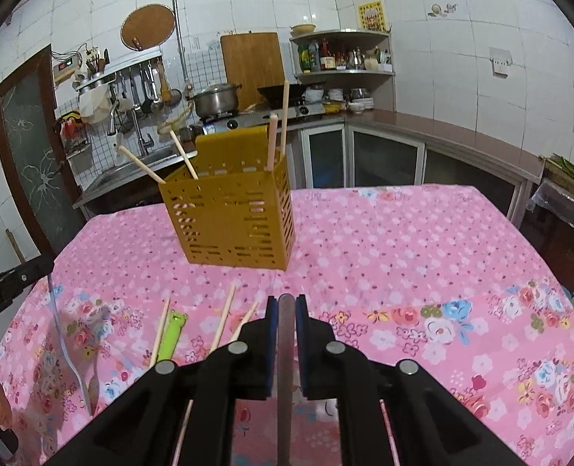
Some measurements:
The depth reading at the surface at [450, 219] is 34.7 centimeters.
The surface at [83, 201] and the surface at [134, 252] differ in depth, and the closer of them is the surface at [134, 252].
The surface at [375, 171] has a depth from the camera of 128.3 centimeters.
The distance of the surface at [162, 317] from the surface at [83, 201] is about 97.4 centimeters.
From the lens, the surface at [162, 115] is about 124.6 centimeters away.
